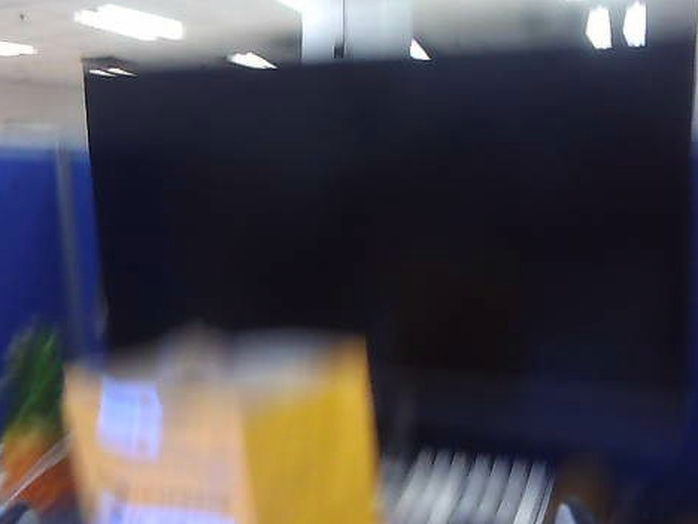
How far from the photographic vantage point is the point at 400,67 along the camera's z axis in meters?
0.607

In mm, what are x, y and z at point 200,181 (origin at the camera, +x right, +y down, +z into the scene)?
(-158, -86, 723)

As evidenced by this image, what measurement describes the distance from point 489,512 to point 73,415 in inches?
15.90

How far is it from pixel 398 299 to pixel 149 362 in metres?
0.328

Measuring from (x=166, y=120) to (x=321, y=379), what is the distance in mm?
451

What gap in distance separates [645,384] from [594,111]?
0.229m

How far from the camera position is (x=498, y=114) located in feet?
1.886

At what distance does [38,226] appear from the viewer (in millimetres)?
934

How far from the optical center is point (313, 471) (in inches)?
14.77

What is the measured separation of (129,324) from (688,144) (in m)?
0.613

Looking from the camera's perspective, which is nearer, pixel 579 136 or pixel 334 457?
pixel 334 457

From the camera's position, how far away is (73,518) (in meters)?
0.734

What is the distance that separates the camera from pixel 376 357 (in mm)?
665

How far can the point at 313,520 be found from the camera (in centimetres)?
37.7

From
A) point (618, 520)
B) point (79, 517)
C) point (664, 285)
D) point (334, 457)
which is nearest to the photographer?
point (334, 457)

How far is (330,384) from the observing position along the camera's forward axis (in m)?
0.379

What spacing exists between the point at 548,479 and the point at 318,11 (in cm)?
296.8

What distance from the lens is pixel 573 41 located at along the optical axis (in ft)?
1.774

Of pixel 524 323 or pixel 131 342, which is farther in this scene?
pixel 131 342

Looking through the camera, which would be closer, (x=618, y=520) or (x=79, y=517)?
(x=618, y=520)

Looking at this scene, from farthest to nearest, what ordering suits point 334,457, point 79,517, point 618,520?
point 79,517
point 618,520
point 334,457

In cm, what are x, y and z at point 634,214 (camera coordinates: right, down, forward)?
(22.9, -3.8, 54.1)

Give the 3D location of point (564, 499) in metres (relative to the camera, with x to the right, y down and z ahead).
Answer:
(0.209, 0.230, 0.662)
